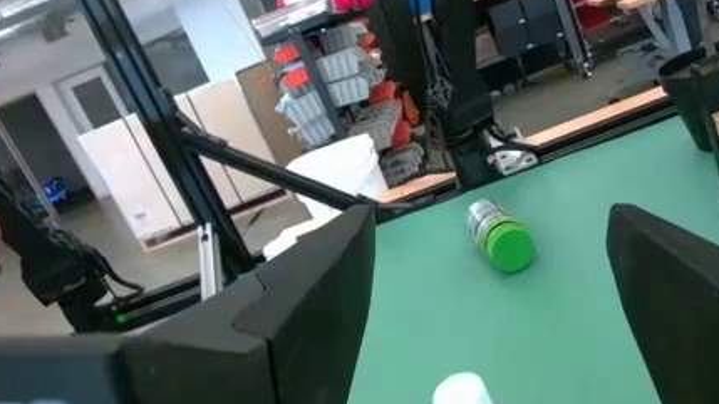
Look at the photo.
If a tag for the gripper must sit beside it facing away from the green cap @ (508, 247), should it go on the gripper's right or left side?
left

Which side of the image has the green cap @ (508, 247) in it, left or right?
right

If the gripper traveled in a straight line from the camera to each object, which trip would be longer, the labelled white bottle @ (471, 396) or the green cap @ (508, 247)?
the green cap

